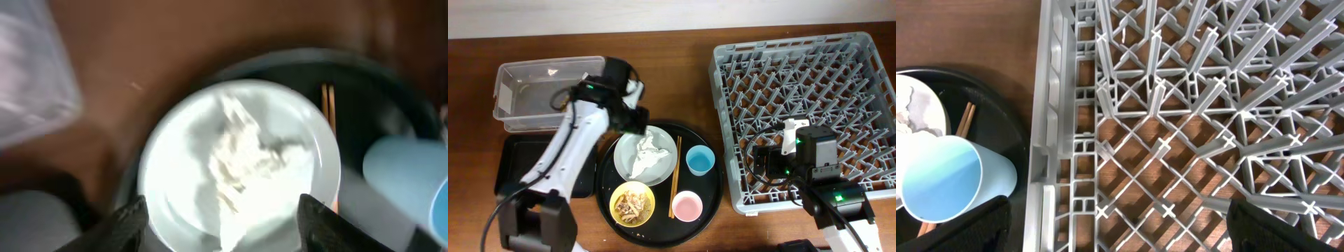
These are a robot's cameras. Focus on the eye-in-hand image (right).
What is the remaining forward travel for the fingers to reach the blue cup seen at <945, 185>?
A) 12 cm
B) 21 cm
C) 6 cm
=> A
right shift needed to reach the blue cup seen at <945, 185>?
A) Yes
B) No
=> B
